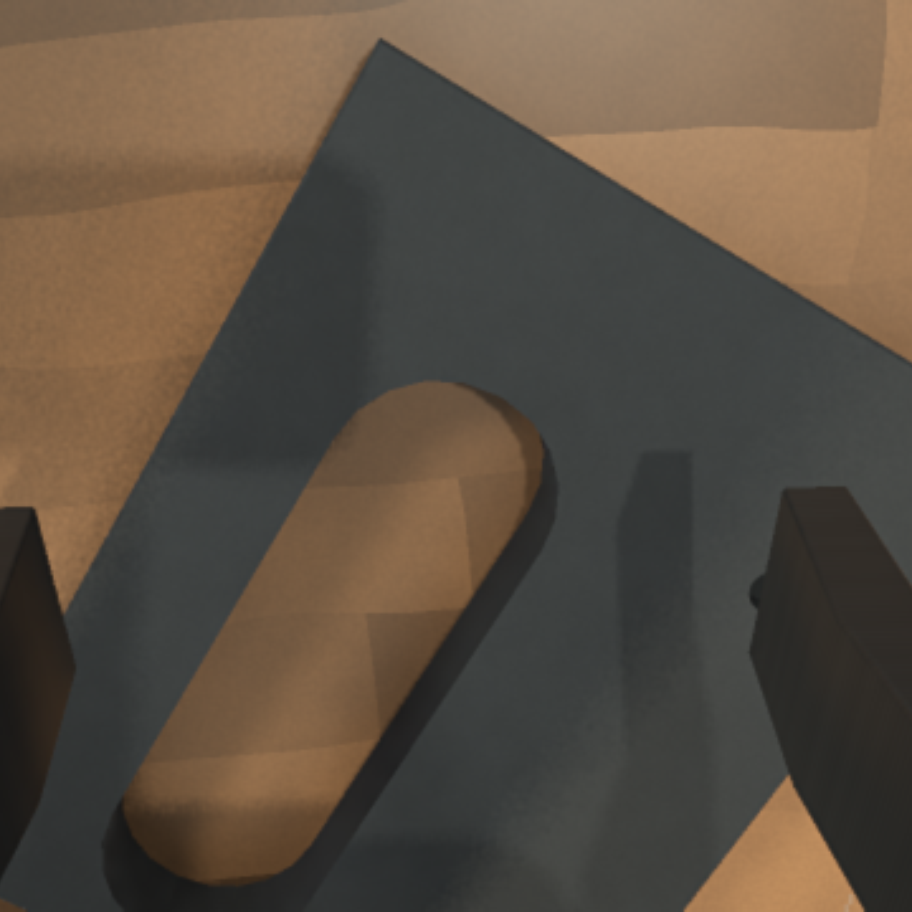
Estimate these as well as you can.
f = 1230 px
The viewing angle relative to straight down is 18°.
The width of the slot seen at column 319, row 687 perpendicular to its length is 1.2 in.
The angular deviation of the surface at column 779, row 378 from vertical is 90°.
